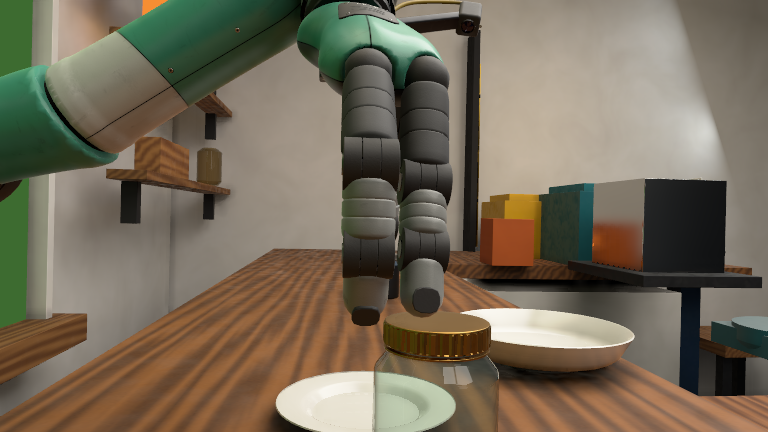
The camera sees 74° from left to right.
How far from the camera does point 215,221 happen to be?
329.2 centimetres

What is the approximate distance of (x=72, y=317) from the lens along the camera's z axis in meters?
1.653

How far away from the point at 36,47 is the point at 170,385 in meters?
1.464

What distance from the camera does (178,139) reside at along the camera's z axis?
10.714 feet

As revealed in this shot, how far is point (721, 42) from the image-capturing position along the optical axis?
3.647m

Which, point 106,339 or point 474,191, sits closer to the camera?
point 106,339

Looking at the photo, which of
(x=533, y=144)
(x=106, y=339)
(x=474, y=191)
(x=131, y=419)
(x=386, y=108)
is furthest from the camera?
(x=533, y=144)

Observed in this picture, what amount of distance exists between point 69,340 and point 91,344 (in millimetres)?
687

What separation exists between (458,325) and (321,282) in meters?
1.344

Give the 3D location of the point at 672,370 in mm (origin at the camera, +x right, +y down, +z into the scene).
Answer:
(1440, 771, 2551)

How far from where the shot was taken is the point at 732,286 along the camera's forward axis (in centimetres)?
177.1

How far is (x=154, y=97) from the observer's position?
0.390 meters

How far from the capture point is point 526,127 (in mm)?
3502

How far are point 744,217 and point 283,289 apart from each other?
11.869 ft

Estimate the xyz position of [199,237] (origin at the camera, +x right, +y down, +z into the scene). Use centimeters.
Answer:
(-118.5, 13.8, 328.2)

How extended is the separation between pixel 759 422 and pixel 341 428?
3.372ft

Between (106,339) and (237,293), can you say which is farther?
(106,339)

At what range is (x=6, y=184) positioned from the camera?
1.440ft

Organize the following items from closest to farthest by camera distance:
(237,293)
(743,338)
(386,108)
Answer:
(386,108)
(237,293)
(743,338)

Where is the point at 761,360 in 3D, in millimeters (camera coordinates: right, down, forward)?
(2726, 1043, 3691)

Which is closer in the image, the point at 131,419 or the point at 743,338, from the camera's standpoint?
the point at 131,419

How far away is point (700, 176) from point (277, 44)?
3.990 metres

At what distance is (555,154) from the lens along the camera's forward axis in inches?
138.75
